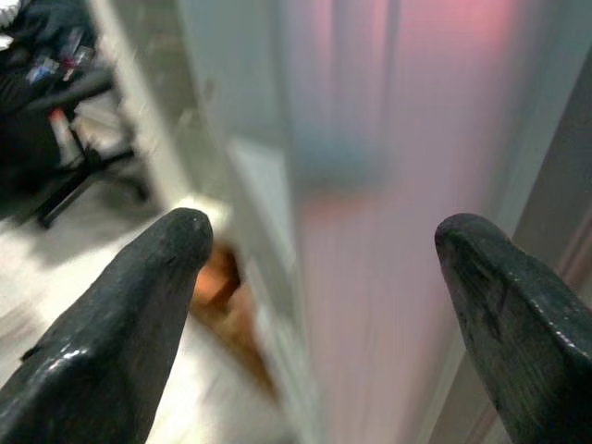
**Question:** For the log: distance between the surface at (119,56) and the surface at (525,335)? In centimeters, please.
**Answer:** approx 87.8 centimeters

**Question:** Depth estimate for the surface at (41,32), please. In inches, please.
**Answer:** Roughly 44.1 inches from the viewpoint.

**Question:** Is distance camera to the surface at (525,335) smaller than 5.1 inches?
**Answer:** Yes

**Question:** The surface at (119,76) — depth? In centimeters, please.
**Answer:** The camera is 77.7 centimeters from the surface at (119,76).

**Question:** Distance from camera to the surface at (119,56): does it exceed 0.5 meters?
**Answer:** Yes

